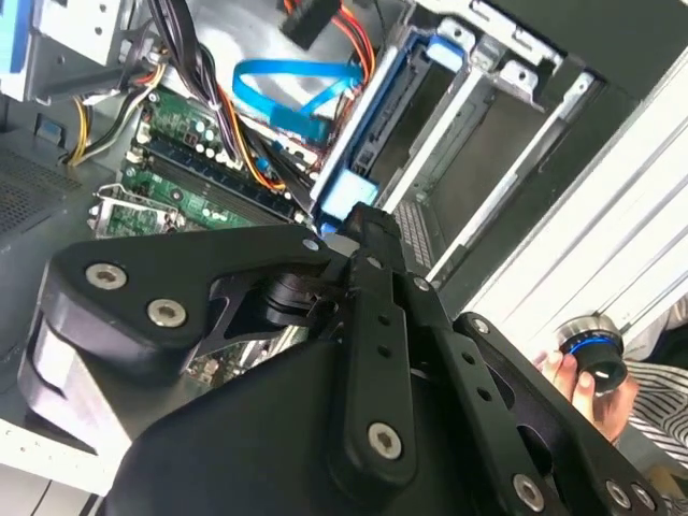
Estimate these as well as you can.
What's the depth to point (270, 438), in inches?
Approximately 2.5 in.
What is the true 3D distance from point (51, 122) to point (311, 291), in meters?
Approximately 0.376 m.
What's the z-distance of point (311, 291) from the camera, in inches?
Approximately 4.3 in.
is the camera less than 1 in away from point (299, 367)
Nope.
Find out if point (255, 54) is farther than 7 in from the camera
Yep.
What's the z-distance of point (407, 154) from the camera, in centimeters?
Approximately 22.0 cm.
